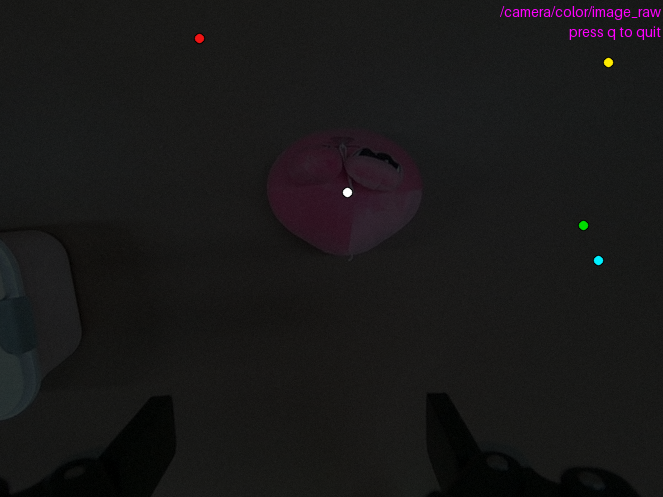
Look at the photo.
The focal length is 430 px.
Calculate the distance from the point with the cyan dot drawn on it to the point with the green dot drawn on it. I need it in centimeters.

5.5 centimeters.

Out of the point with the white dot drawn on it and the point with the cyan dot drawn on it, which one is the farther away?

The point with the cyan dot drawn on it.

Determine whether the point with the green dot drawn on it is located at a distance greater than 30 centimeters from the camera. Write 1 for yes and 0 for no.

1

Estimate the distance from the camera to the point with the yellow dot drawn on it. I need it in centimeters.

54.7 centimeters.

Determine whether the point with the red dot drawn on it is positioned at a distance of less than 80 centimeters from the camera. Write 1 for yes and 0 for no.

1

